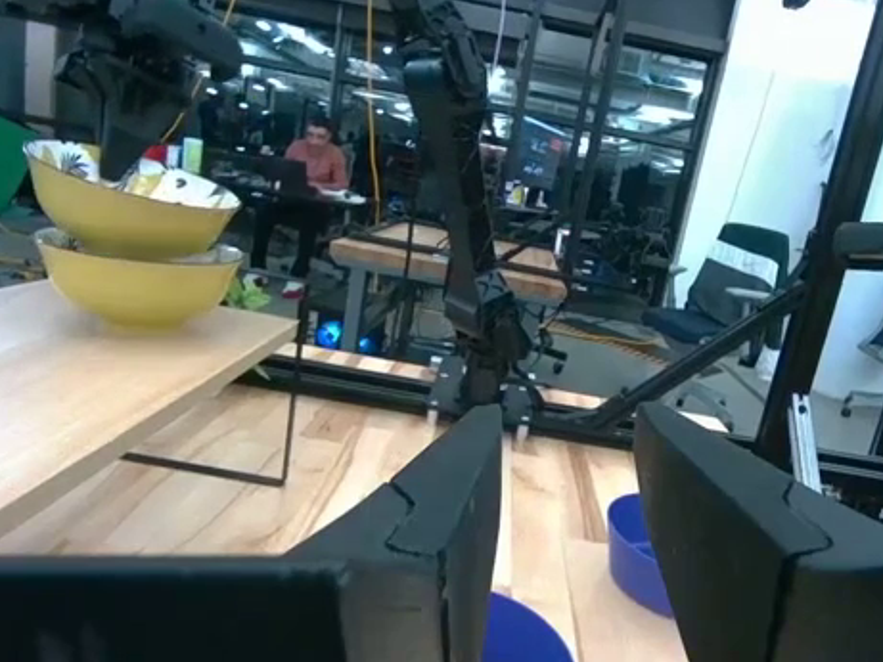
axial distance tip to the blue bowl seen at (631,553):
293 mm
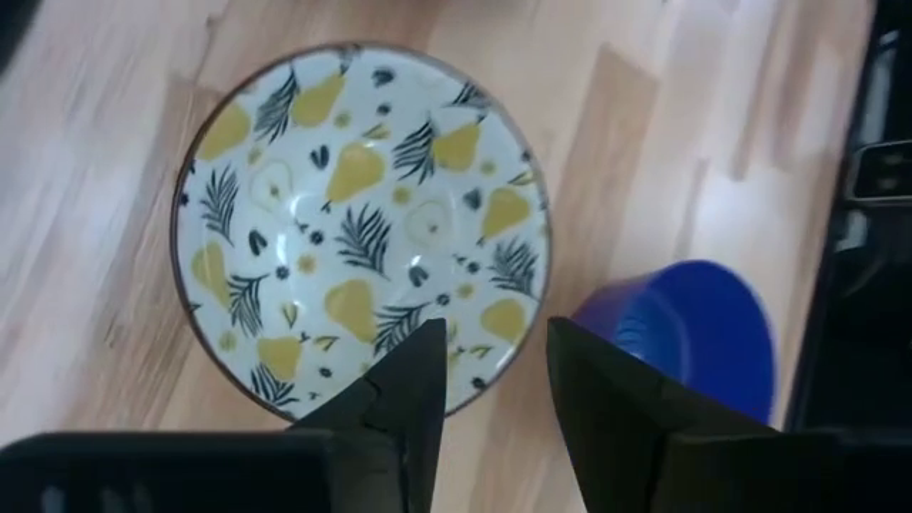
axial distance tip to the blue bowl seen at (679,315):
146 mm
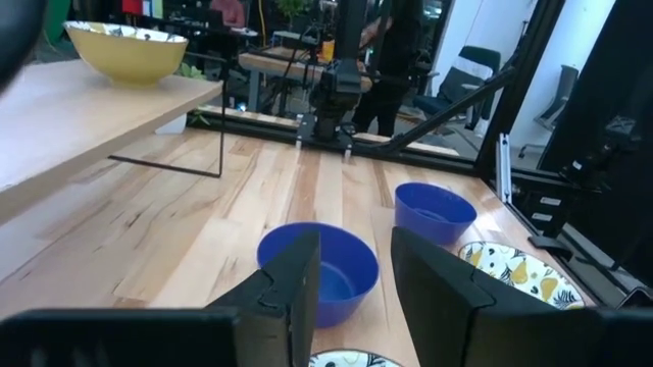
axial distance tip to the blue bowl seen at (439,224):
311 mm
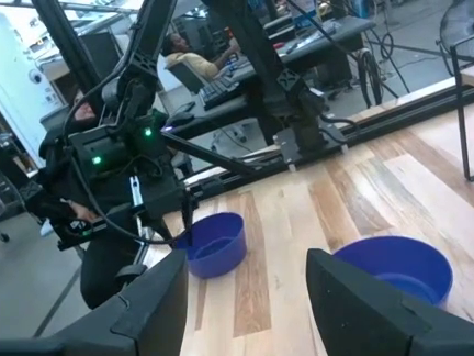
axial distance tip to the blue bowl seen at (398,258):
225 mm
